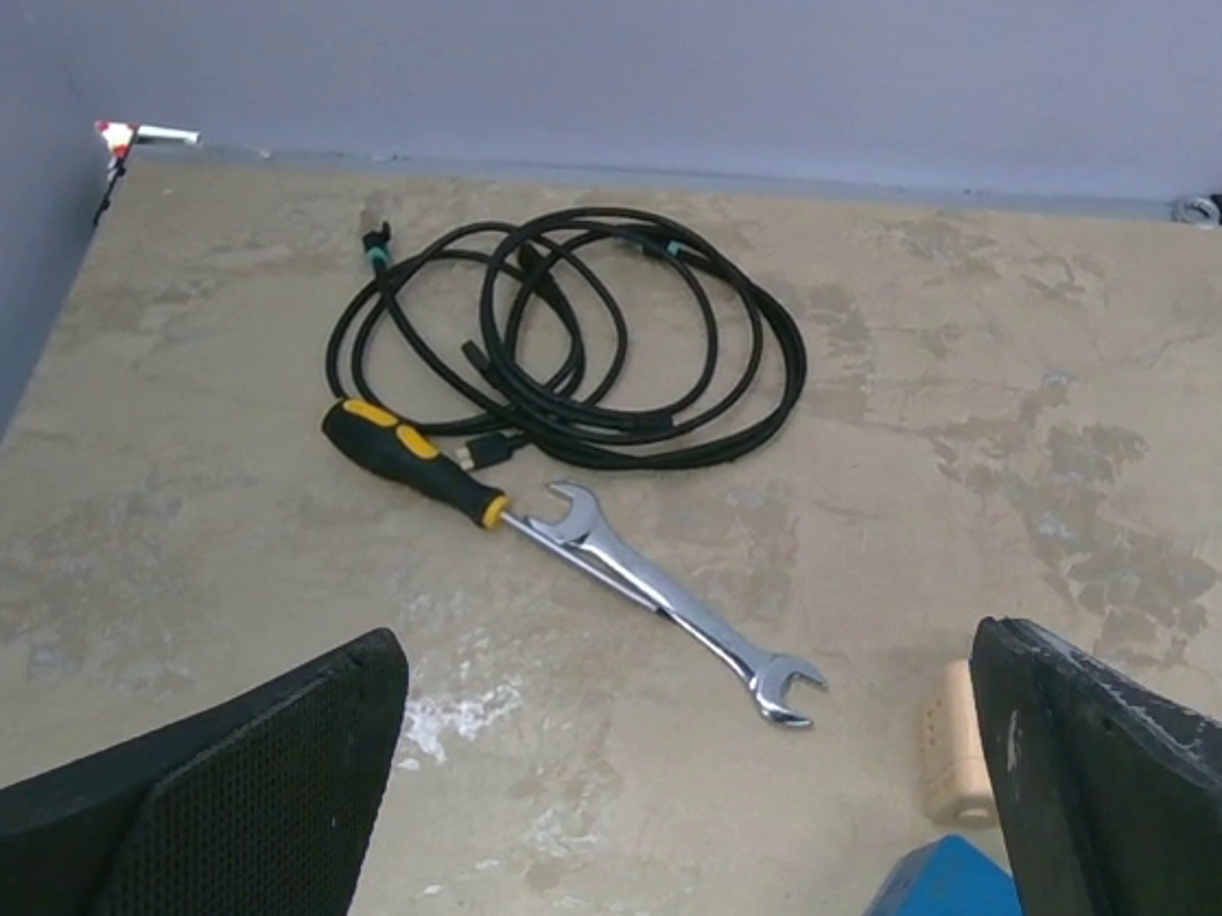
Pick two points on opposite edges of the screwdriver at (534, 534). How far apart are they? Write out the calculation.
Actual span: about 18.5 cm
Edges: (328, 410), (654, 606)
Apparent span = sqrt((654 - 328)^2 + (606 - 410)^2) = 380 px
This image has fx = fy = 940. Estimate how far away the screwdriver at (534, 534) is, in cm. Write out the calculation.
Depth = focal length * actual span / apparent span = 940 * 18.5 / 380 = 45.8 cm
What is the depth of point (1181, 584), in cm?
49.0
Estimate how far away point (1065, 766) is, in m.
0.111
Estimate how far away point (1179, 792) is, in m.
0.085
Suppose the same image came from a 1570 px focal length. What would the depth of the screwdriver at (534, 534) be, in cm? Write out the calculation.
Depth = focal length * actual span / apparent span = 1570 * 18.5 / 380 = 76.4 cm
